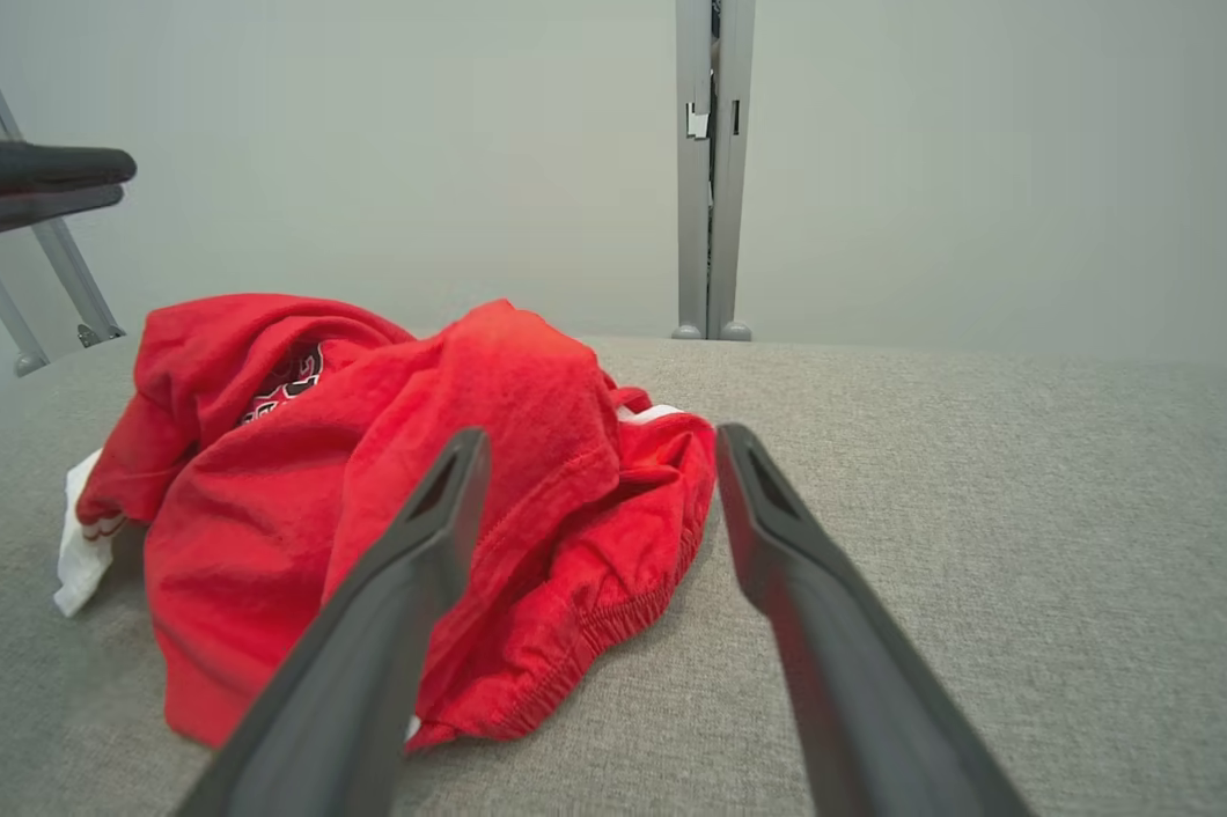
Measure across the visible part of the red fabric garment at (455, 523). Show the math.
Real size ≈ 24.3 cm
Edge pixels: (77, 517), (701, 528)
Apparent size = √((701 - 77)² + (528 - 517)²) = 624 px
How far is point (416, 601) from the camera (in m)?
0.08
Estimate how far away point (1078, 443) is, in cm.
27.0
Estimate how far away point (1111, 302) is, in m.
0.50
